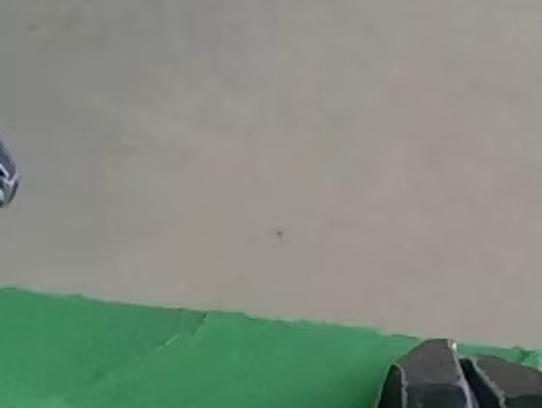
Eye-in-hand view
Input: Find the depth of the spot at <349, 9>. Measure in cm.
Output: 15.3 cm.
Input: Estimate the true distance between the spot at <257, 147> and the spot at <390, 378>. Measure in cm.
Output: 5.8 cm.
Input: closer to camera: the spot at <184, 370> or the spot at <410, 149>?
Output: The spot at <184, 370>.
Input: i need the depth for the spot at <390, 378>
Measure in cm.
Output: 8.5 cm.
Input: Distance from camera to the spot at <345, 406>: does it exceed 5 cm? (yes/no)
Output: Yes.
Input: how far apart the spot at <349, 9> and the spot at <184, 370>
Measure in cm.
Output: 8.0 cm.
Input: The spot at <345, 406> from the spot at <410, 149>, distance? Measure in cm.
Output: 4.9 cm.
